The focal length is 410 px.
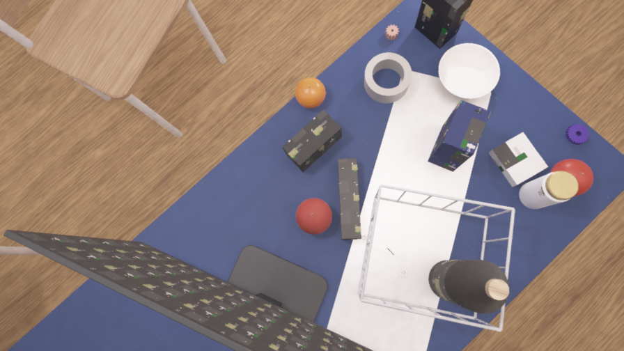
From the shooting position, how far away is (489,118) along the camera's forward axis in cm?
98.0

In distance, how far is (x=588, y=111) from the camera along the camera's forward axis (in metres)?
1.617

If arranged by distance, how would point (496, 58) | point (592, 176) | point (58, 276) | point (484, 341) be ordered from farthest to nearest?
1. point (58, 276)
2. point (484, 341)
3. point (496, 58)
4. point (592, 176)

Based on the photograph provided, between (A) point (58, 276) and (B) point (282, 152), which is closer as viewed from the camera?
(B) point (282, 152)

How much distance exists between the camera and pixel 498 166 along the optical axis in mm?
954

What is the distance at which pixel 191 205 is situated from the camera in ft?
3.276

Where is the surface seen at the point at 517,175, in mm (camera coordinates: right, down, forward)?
(464, -1, 919)

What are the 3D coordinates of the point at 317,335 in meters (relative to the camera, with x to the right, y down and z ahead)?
(0.010, 0.272, 0.694)

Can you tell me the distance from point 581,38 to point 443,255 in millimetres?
1334

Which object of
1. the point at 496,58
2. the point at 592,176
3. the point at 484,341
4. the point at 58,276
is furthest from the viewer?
the point at 58,276

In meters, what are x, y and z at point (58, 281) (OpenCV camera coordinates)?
(-1.029, 0.429, 1.658)

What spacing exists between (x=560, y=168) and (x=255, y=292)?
72.7 cm

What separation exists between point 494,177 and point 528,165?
0.077m

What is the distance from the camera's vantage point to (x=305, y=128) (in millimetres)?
938

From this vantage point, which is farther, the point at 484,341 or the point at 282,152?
the point at 484,341

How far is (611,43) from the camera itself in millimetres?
1665

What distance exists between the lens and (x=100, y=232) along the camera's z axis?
1.684m

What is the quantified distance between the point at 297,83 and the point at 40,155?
1.160 m

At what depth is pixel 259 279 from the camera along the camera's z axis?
3.079 feet

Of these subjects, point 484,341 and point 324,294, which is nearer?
point 324,294

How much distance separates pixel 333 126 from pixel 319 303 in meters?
0.403

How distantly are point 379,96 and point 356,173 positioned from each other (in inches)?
7.80

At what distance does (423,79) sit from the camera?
1.013m
